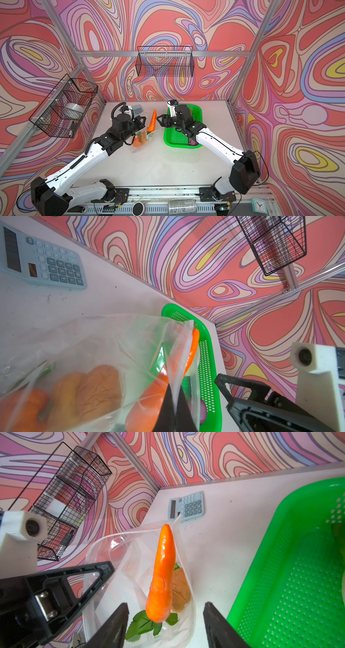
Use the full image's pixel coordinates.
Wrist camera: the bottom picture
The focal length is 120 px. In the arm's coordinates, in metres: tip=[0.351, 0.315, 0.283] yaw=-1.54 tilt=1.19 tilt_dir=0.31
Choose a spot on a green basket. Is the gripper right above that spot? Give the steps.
Green basket: at (279, 581)
Spot straight below the gripper: (231, 624)
Error right in the image ~ 0.117 m
Error up in the image ~ 0.065 m
Image right, in the arm's axes = (cos(yaw), sin(yaw)) = (cos(-1.54), sin(-1.54)) = (0.031, -1.000)
Image up, in the arm's axes = (-sin(yaw), cos(yaw)) = (1.000, 0.031)
Move = error right * image right + error up * image up = 0.117 * (0.031, -1.000) + 0.065 * (1.000, 0.031) = (0.069, -0.115) m
Goal = tip + move = (0.351, 0.315) + (0.069, -0.115) = (0.420, 0.200) m
Distance to move = sqrt(0.069**2 + (-0.115)**2) = 0.134 m
Lined up (within 0.02 m)? 0.134 >= 0.02, so no
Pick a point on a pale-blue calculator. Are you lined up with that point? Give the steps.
Pale-blue calculator: at (185, 507)
Spot straight below the gripper: (231, 624)
Error right in the image ~ -0.051 m
Error up in the image ~ 0.379 m
Image right, in the arm's axes = (cos(yaw), sin(yaw)) = (cos(-1.54), sin(-1.54)) = (0.031, -1.000)
Image up, in the arm's axes = (-sin(yaw), cos(yaw)) = (1.000, 0.031)
Move = error right * image right + error up * image up = -0.051 * (0.031, -1.000) + 0.379 * (1.000, 0.031) = (0.377, 0.063) m
Goal = tip + move = (0.351, 0.315) + (0.377, 0.063) = (0.728, 0.378) m
Distance to move = sqrt(0.377**2 + 0.063**2) = 0.382 m
Lined up (within 0.02 m)? 0.382 >= 0.02, so no
